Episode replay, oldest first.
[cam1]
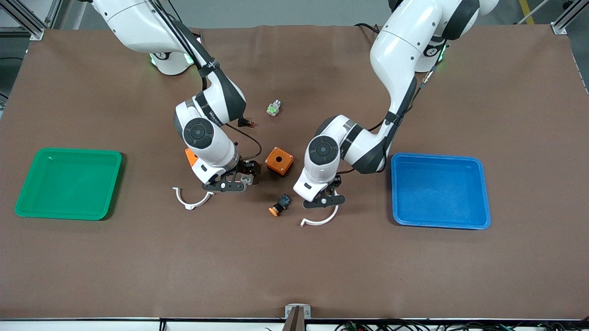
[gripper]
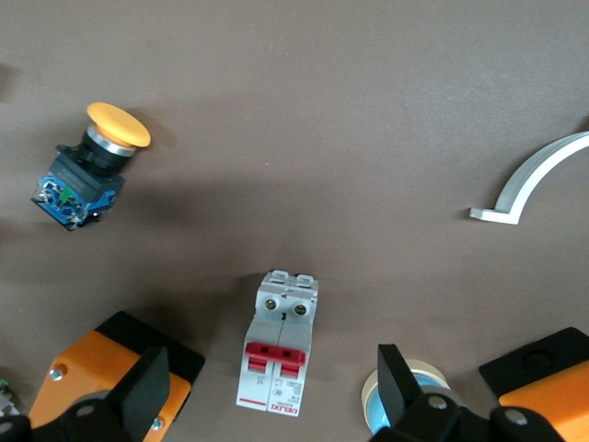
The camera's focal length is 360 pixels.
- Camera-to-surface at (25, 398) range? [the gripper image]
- around 28.9 centimeters
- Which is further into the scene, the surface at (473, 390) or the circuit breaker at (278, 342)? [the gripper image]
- the surface at (473, 390)
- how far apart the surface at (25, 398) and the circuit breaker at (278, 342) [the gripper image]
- around 24.6 centimeters
